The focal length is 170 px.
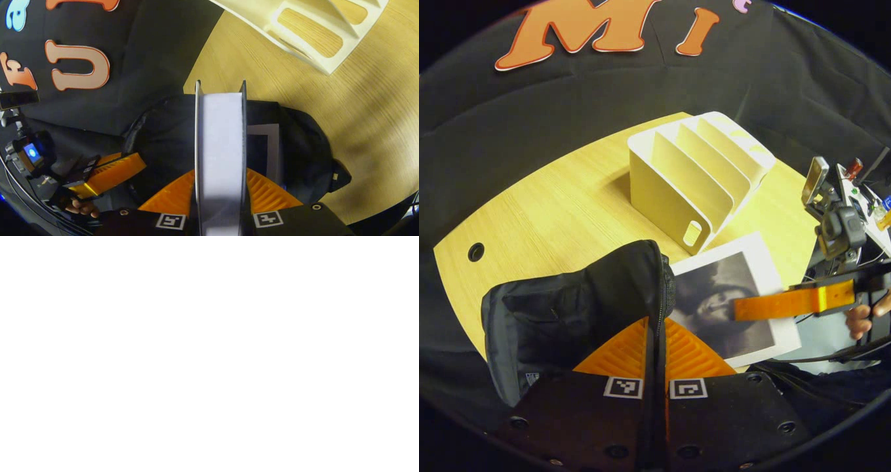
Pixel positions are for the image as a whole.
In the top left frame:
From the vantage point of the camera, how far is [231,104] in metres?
0.122

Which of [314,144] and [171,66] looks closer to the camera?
[314,144]

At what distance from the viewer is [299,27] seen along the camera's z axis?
0.238 meters

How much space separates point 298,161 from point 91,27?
726 mm

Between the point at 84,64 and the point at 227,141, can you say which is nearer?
the point at 227,141

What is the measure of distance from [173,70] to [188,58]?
97mm

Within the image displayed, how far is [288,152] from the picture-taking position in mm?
240

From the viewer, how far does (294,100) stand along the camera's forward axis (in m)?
0.265

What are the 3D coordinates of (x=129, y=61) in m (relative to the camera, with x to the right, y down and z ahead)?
(-0.341, -0.259, 0.612)

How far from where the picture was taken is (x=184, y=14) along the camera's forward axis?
19.17 inches

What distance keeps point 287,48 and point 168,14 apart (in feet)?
1.669

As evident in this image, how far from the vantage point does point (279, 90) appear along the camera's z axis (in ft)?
0.970

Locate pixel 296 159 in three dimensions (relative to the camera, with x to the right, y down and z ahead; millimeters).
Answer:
(130, 75, 225)

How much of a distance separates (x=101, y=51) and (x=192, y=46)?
0.381 metres

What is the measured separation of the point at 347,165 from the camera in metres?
0.167

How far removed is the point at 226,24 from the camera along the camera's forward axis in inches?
19.09

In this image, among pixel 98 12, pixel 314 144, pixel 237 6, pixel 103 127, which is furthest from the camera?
pixel 103 127

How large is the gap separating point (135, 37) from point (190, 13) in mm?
226

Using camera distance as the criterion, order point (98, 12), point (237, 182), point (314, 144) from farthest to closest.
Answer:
1. point (98, 12)
2. point (314, 144)
3. point (237, 182)

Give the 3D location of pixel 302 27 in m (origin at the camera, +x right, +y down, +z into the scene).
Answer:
(0.173, -0.187, 0.234)

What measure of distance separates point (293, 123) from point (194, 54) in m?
0.583

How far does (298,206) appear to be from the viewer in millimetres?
68

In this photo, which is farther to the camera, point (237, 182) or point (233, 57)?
point (233, 57)
